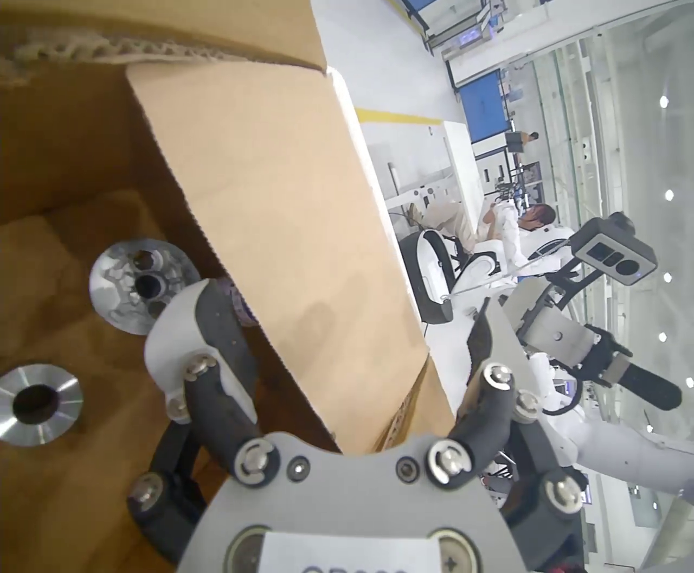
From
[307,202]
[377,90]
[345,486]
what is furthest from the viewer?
[377,90]

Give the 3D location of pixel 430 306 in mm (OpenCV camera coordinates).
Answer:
(555, 147, 1894)

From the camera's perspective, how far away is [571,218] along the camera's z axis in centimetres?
543.6

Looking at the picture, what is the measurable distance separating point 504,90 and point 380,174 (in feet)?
16.39

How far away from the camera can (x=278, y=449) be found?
0.06 m

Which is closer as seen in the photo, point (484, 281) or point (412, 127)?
point (484, 281)

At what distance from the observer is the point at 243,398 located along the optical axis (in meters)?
0.08

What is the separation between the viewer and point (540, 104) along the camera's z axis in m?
4.96

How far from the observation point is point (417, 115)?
122.52 inches

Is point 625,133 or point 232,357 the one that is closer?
point 232,357

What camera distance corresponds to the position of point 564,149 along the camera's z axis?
5.06 m

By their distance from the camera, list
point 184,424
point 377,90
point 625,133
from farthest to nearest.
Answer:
point 625,133
point 377,90
point 184,424

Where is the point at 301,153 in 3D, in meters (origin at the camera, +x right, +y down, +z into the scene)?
(-0.029, -0.074, 0.142)

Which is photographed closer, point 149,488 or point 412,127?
point 149,488

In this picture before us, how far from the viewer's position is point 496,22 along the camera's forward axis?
4.21 m

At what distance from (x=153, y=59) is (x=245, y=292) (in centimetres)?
9.2

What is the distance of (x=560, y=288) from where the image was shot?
0.941 feet

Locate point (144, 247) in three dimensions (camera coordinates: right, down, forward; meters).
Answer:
(-0.127, -0.024, 0.151)

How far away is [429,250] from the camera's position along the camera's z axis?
6.174 ft

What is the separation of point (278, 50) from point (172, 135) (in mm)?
75

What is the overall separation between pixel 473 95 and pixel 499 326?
6.86m

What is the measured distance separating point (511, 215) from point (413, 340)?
1623 mm

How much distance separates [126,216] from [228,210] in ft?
0.45
